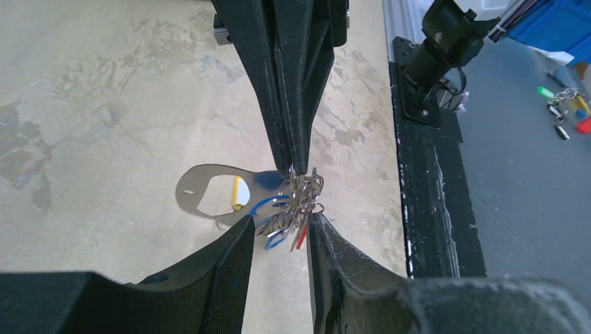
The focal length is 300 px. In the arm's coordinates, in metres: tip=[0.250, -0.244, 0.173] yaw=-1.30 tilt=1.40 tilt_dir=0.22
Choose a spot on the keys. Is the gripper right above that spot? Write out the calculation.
Keys: pixel (296, 209)
Going straight down, the gripper lands at: (280, 224)
Offset right in the image ≈ 0.006 m
Offset up in the image ≈ 0.007 m
Image right, in the arm's axes = (cos(yaw), sin(yaw)) = (cos(-1.30), sin(-1.30)) = (0.267, -0.964)
Image up, in the arm's axes = (-sin(yaw), cos(yaw)) = (0.964, 0.267)
Move = offset right × image right + offset up × image up = 0.006 × (0.267, -0.964) + 0.007 × (0.964, 0.267) = (0.008, -0.004) m
New position = tip + move = (0.250, -0.244) + (0.008, -0.004) = (0.258, -0.248) m
Distance to move = √(0.008² + (-0.004)²) = 0.009 m
Lined up (within 0.02 m)? 0.009 < 0.02, so yes
